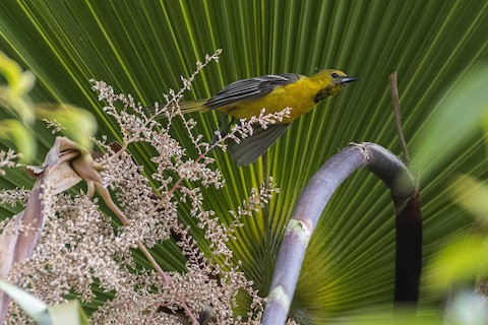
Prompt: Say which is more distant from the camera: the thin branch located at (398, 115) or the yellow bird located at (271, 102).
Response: The yellow bird

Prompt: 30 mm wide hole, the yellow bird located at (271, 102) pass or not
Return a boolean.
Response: False

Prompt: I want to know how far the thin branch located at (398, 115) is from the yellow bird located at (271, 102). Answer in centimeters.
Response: 30.1 cm

